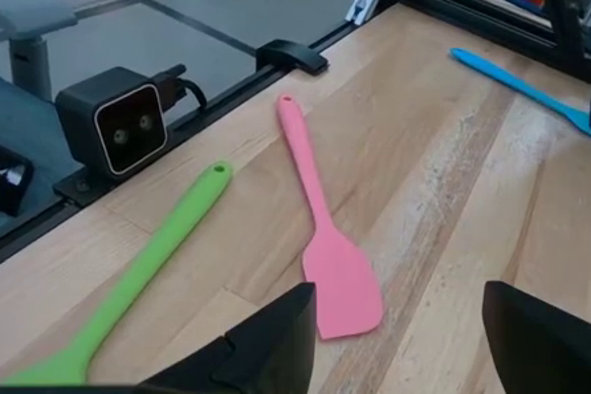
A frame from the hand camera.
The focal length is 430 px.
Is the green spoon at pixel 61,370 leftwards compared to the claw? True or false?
true
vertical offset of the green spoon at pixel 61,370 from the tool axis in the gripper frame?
6 cm down
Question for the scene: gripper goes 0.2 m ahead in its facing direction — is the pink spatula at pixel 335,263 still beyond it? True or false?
false
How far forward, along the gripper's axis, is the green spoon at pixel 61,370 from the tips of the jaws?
5 cm
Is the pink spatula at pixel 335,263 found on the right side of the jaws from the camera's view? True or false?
false
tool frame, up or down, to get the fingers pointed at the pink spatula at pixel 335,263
down
